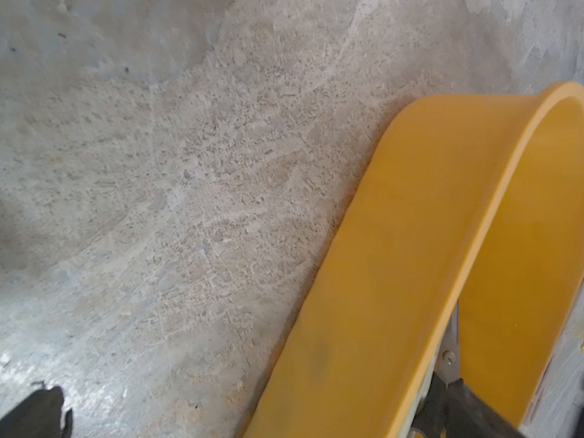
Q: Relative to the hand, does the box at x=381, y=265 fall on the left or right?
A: Easy: right.
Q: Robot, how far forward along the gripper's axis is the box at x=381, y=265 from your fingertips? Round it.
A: About 6 centimeters, forward only.
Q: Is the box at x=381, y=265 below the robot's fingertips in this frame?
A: No.
